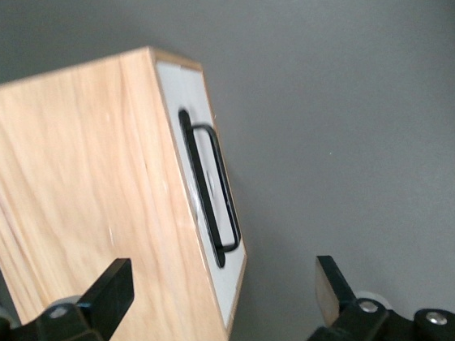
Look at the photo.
the black bar handle at [187, 128] distance from viewpoint: 36.5 cm
true width of the black bar handle at [187, 128]: 3.7 cm
the black bar handle at [187, 128] len: 16.3 cm
